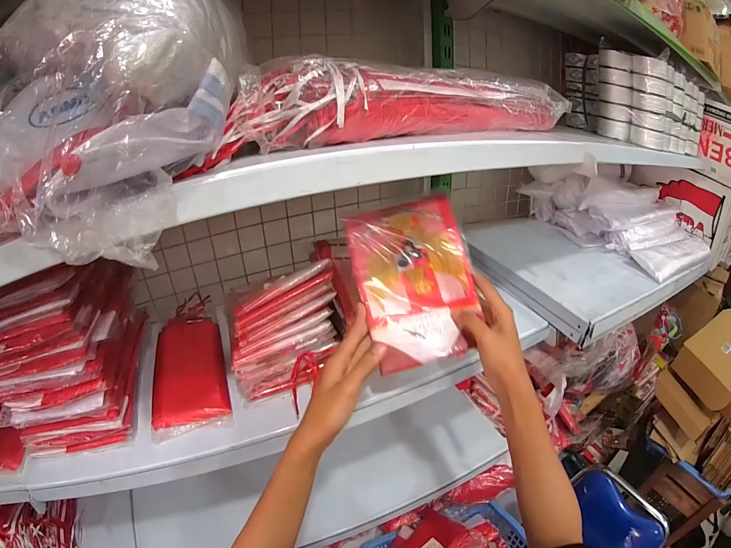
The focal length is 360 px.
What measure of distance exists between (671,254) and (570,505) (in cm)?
72.3

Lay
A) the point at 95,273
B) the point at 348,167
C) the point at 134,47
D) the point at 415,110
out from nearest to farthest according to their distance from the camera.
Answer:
1. the point at 134,47
2. the point at 348,167
3. the point at 415,110
4. the point at 95,273

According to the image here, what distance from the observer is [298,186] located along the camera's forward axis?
0.28 m

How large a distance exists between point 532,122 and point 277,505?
59.1 centimetres

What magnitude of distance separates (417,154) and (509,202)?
0.69 m

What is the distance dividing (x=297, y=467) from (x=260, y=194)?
25.7 cm

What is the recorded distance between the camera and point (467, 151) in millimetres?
337

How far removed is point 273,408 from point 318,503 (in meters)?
0.35

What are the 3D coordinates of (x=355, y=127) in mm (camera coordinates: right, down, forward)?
(-10, -138, 321)

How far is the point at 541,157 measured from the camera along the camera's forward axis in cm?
37.8

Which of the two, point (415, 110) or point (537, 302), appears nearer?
point (415, 110)

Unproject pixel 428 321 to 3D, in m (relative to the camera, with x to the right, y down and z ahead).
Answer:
(0.075, 0.056, 0.420)

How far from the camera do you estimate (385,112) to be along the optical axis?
32.7 cm

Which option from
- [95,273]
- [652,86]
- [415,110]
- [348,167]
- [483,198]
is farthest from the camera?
[483,198]

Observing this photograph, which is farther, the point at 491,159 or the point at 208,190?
the point at 491,159

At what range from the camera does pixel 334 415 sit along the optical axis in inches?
12.78

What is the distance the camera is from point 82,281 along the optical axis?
1.134 feet

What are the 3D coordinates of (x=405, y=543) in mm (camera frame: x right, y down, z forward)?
(101, 670, 712)

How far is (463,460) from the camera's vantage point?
0.70 metres

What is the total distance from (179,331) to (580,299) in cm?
68.6

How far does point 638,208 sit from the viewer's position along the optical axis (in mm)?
827

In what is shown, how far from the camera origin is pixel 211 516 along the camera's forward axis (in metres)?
0.59
